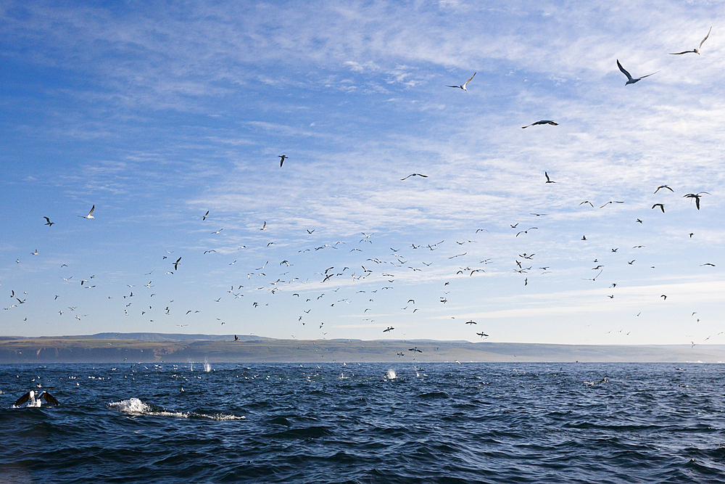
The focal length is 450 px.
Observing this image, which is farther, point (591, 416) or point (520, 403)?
point (520, 403)

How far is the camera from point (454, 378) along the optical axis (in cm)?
6800

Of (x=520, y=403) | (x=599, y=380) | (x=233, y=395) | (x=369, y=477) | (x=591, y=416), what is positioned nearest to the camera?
(x=369, y=477)

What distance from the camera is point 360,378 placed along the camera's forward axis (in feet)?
233

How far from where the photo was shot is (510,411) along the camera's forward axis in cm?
2912

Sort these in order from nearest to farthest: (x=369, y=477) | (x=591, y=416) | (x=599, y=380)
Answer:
(x=369, y=477) < (x=591, y=416) < (x=599, y=380)

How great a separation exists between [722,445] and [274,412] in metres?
22.4

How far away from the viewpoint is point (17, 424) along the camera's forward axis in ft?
68.4

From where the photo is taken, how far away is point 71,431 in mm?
20141

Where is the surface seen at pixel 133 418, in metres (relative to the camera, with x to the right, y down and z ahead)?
(-12.46, 9.57, 24.34)

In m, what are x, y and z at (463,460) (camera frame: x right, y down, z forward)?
(3.70, 7.99, 16.42)

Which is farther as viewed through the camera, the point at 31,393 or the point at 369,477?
the point at 31,393

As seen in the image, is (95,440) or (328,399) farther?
(328,399)

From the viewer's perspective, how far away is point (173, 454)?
16.4m

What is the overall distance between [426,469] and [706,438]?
44.8 ft

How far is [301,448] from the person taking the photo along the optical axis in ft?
58.9

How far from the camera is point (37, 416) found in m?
23.0

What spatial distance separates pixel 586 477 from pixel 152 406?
85.9 ft

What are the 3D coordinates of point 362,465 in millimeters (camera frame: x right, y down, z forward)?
(-13, 7724, 15508)

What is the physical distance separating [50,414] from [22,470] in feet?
37.6

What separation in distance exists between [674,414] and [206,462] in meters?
27.5

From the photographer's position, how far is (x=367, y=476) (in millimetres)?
14195

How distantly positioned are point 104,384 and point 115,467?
44388 mm
